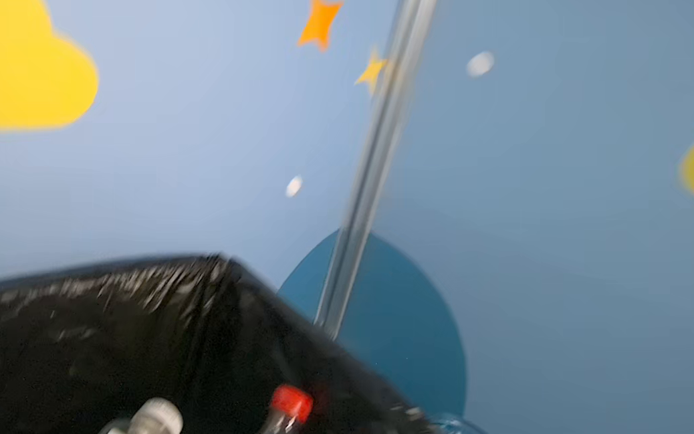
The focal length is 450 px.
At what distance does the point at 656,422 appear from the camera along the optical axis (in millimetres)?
607

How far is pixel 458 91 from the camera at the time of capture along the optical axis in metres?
0.660

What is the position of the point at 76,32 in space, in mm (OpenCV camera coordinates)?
(-201, -130, 302)

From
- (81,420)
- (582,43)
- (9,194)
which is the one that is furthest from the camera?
(582,43)

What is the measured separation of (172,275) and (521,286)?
465 mm

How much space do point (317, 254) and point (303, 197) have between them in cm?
12.1

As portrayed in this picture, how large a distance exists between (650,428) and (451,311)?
0.783 feet

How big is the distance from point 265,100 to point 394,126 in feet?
0.852

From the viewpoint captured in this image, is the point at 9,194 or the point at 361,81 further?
the point at 361,81

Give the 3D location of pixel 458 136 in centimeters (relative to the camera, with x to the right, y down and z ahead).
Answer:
(14.0, -9.9, 66.9)

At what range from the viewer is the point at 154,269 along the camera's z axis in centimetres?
37.3

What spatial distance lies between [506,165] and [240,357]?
1.386 feet

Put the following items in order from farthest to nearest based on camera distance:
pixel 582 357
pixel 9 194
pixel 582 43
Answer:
1. pixel 582 357
2. pixel 582 43
3. pixel 9 194

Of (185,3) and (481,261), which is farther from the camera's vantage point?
(481,261)

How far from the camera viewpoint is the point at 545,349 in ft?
2.147

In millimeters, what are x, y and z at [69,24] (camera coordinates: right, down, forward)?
(-203, -133, 295)

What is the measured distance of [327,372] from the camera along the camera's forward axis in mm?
340

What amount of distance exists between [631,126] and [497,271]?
21.2 cm

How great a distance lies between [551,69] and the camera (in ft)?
1.983

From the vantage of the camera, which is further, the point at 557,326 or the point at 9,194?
the point at 557,326

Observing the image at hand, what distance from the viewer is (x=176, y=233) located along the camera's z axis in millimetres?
460

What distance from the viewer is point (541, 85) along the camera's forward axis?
61.2 cm

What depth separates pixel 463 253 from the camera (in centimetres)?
69.0
